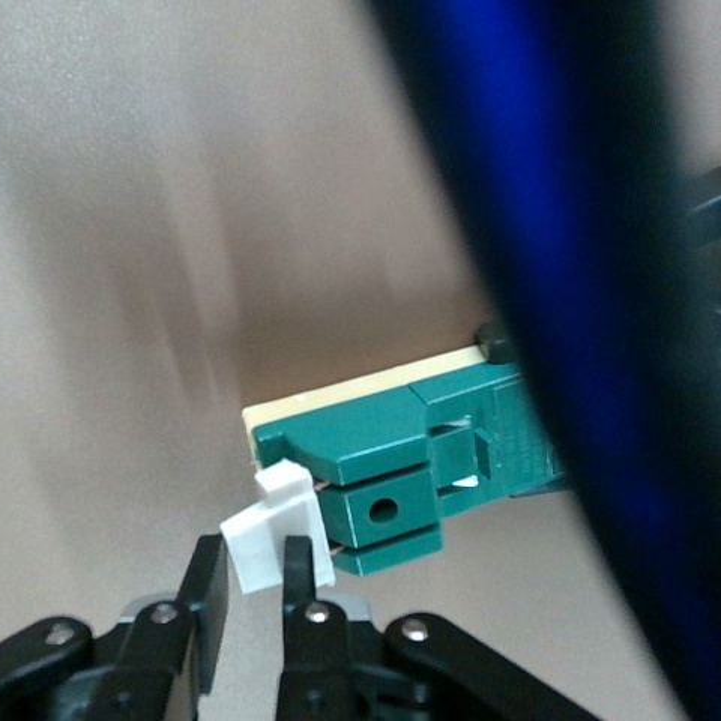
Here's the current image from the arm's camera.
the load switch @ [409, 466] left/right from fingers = Right: 0.044 meters.
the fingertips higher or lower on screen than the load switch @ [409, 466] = Lower.
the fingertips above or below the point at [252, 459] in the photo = Below.
